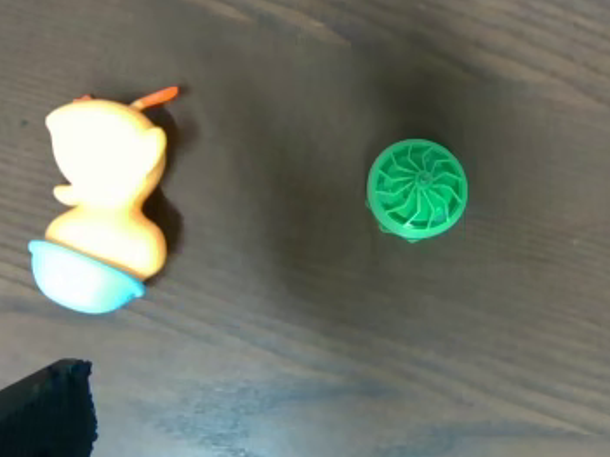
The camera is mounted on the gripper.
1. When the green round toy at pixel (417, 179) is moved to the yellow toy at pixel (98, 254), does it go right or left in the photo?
Left
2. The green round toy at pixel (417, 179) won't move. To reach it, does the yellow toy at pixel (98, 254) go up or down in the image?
Up
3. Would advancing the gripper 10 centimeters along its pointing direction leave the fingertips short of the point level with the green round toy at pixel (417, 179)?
Yes
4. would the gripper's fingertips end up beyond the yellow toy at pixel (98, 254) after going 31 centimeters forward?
Yes
